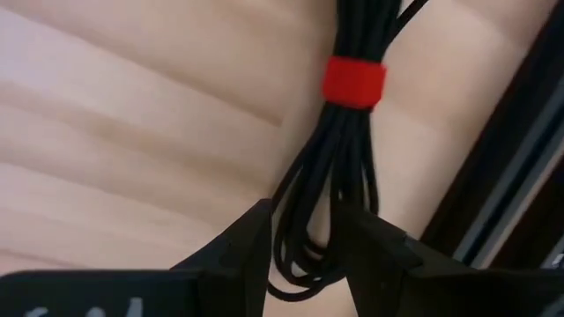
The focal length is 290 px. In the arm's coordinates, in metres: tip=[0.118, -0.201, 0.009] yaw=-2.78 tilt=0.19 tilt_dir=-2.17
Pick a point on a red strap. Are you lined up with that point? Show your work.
Red strap: at (353, 83)
Spot straight below the gripper: (296, 189)
Gap right in the image ≈ 0.021 m
Gap up in the image ≈ 0.047 m
Image right, in the arm's axes = (cos(yaw), sin(yaw)) = (cos(-2.78), sin(-2.78)) = (-0.935, -0.354)
Image up, in the arm's axes = (-sin(yaw), cos(yaw)) = (0.354, -0.935)
Move = gap right · image right + gap up · image up = 0.021 · (-0.935, -0.354) + 0.047 · (0.354, -0.935) = (-0.003, -0.051) m
Target = tip + move = (0.118, -0.201) + (-0.003, -0.051) = (0.115, -0.252) m
Distance to move = √((-0.003)² + (-0.051)²) = 0.051 m
Lined up (within 0.02 m)? 0.051 ≥ 0.02, so no
